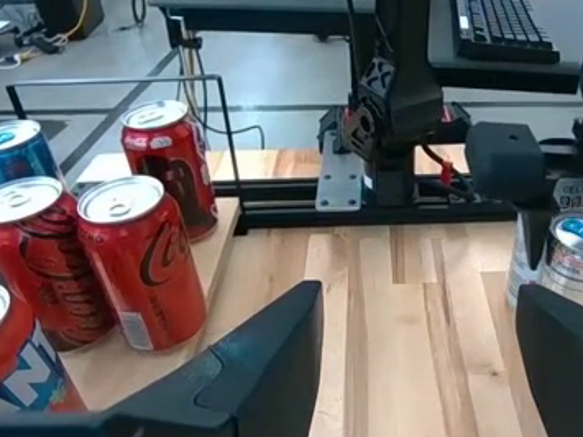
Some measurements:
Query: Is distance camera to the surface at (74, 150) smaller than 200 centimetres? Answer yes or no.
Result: No.
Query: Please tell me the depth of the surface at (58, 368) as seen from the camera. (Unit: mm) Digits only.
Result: 325
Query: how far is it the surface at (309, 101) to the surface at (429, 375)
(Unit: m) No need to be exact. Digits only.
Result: 2.64
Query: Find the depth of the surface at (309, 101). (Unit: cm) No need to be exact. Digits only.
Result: 295
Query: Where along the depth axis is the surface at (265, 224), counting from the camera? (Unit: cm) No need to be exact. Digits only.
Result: 61
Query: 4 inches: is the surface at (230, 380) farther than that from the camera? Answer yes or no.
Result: No.
